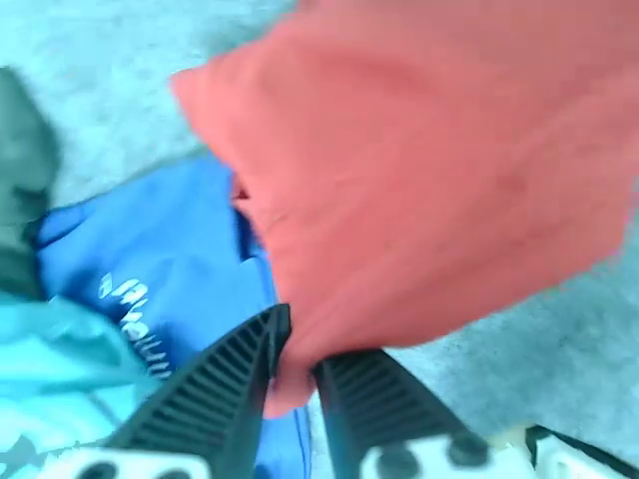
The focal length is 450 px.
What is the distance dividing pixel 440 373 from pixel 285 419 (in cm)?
9.2

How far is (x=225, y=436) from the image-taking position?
84 millimetres

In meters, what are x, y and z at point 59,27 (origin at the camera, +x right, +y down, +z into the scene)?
(-0.140, -0.115, 0.244)

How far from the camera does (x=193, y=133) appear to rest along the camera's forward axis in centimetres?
24.5

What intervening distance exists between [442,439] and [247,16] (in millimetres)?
219

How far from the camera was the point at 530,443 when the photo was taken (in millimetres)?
245

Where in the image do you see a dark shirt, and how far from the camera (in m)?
[20,170], 0.243 m

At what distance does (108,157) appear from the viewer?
0.831 feet

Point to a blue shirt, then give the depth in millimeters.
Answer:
[151,259], 239 millimeters

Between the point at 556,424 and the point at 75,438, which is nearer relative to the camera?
the point at 75,438

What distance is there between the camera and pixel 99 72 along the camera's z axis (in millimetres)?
246

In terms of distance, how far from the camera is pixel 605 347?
0.232m

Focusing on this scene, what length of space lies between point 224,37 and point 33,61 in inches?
4.35

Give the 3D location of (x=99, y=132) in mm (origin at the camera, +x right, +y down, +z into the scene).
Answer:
(-121, -60, 251)

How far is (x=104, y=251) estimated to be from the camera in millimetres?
254

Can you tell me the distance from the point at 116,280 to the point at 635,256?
0.890 ft

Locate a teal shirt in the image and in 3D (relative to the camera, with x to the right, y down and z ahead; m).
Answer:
(50, 370), at (-0.128, 0.063, 0.217)

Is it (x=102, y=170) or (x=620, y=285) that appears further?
(x=102, y=170)

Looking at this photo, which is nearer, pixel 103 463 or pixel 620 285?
pixel 103 463

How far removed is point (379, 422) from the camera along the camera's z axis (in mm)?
87
